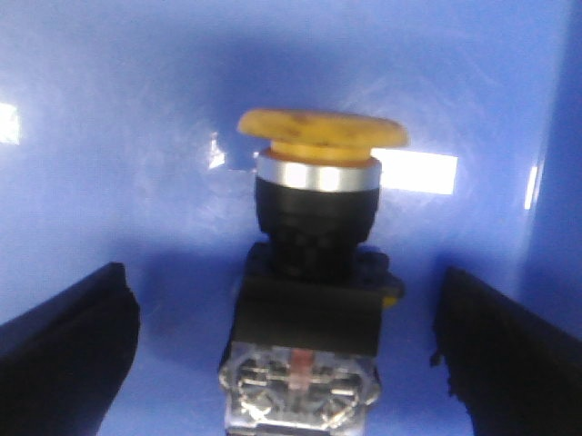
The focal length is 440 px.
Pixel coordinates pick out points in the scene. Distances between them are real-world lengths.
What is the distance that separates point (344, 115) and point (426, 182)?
33 mm

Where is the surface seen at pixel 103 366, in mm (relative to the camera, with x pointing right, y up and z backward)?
(-37, -33, -87)

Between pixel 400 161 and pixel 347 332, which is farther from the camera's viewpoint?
pixel 400 161

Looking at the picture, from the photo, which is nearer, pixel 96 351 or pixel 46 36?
pixel 96 351

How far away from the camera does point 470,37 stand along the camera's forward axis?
0.394 ft

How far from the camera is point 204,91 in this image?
0.121 metres

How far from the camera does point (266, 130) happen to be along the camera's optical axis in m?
0.098

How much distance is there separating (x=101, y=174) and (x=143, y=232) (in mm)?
20

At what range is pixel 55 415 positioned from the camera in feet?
0.241

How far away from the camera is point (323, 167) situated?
95 millimetres

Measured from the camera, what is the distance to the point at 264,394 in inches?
4.04

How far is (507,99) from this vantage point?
0.399 ft

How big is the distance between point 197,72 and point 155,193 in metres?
0.035

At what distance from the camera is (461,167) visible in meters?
0.124

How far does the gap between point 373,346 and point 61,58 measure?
0.356ft

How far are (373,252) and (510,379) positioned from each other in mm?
52

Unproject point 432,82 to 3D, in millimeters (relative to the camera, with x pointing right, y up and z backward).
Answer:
(38, 31, -122)

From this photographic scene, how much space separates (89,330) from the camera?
82 mm

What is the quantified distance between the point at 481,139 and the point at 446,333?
0.176ft

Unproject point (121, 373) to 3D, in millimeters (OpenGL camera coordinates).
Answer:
(-36, -37, -95)

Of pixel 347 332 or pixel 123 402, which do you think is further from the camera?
pixel 123 402
